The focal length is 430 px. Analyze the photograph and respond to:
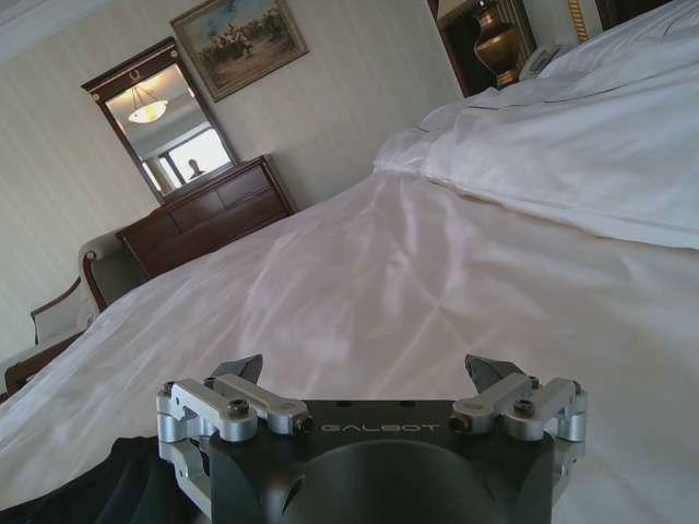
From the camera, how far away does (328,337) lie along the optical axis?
447mm

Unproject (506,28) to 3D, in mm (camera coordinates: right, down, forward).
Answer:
(753, -1106, 1982)

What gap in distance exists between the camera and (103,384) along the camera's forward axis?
0.668 meters

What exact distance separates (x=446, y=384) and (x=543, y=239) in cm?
20.5

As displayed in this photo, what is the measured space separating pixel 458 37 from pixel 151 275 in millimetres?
2801

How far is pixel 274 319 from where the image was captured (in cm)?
56.3

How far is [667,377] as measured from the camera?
210 millimetres

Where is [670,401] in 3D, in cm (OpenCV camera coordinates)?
(15.1, 6.3, 19.8)

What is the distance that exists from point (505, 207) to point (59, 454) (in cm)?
60.8

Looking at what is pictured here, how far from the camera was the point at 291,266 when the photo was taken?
728 mm

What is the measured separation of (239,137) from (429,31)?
1.632 meters

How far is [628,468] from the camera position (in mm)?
179

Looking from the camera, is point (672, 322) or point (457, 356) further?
point (457, 356)

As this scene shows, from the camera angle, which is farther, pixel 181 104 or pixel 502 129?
pixel 181 104

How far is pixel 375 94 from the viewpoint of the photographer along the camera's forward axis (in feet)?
10.705

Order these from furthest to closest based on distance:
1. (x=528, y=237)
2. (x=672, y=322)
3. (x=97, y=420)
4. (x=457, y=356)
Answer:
(x=97, y=420)
(x=528, y=237)
(x=457, y=356)
(x=672, y=322)

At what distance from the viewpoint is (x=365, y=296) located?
1.627ft

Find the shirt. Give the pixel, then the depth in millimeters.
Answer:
(87,485), 410 millimeters
